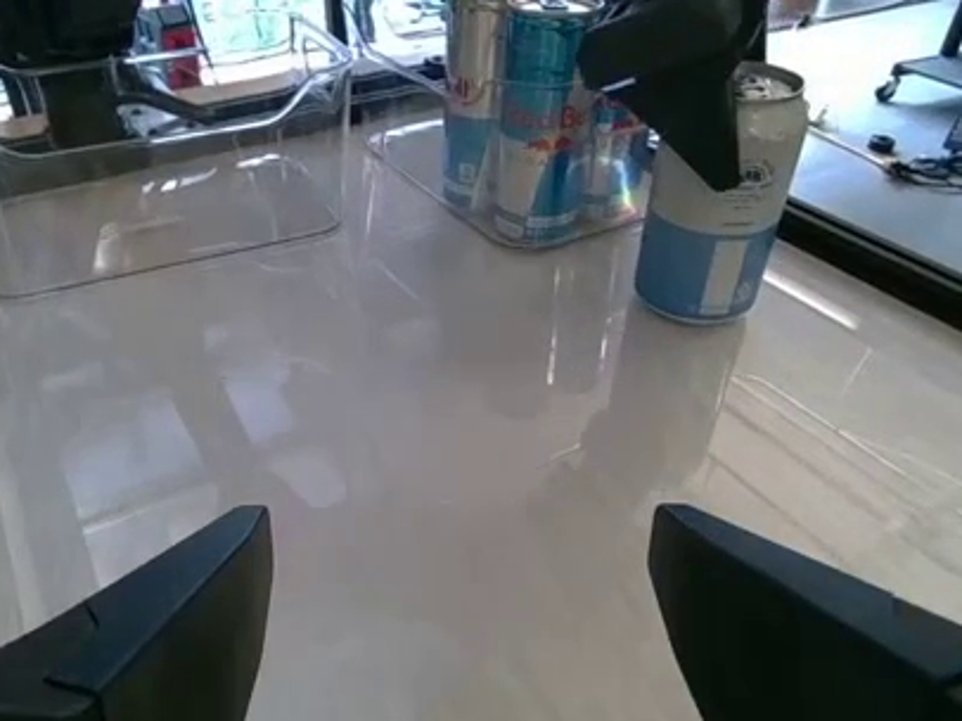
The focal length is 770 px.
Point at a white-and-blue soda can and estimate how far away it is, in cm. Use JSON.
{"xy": [707, 233], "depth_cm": 38.5}
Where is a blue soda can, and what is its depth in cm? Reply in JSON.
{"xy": [617, 131], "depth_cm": 47.2}
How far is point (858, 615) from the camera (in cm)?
7.1
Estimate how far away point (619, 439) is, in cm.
35.5
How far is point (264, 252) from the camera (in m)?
0.499
